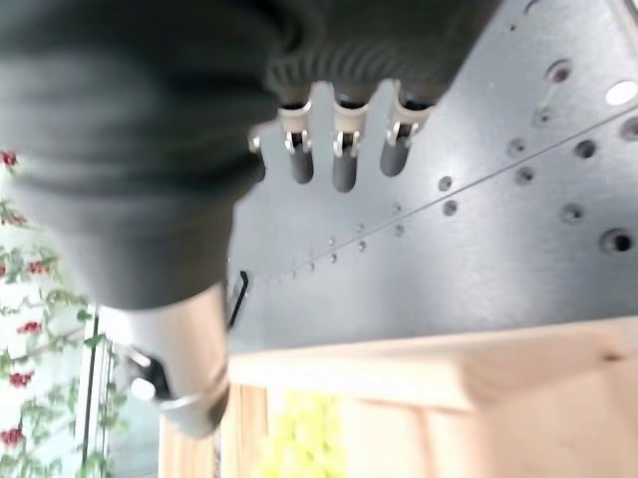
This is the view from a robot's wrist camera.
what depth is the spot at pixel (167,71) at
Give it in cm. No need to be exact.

The spot at pixel (167,71) sits about 4 cm away.

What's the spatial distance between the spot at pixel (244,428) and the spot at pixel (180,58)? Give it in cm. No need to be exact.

Somewhere around 41 cm.

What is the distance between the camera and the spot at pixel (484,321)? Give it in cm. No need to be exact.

That's 18 cm.

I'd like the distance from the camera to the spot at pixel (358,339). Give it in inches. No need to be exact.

It's about 11 in away.

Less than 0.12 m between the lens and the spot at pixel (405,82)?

Yes.

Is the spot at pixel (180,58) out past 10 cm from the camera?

No.

